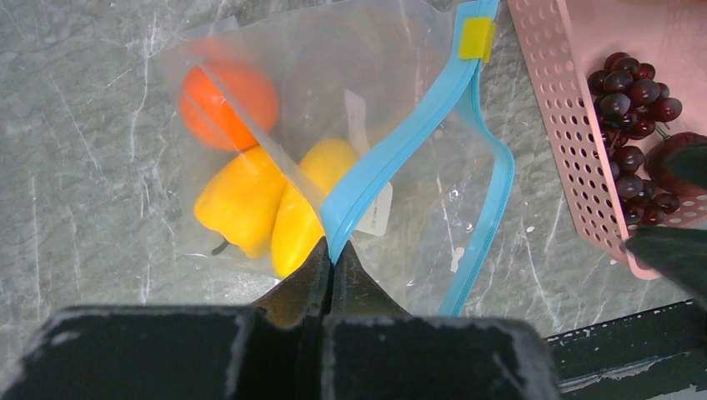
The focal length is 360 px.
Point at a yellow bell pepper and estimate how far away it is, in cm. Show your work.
Pixel: (237, 204)
Edge pixels: (224, 236), (274, 163)
Span in pixels = √((274 − 224)² + (236 − 163)²) = 88 px
True span ≈ 7.0 cm
Distance from the camera = focal length × true span ÷ span in pixels = 360 × 7.0 ÷ 88 = 28.6 cm
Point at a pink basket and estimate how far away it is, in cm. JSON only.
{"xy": [580, 22], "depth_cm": 33.0}
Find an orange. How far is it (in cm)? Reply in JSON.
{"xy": [214, 124], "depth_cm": 27.2}
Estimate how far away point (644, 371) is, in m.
0.418
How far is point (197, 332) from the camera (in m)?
0.033
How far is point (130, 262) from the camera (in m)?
0.358
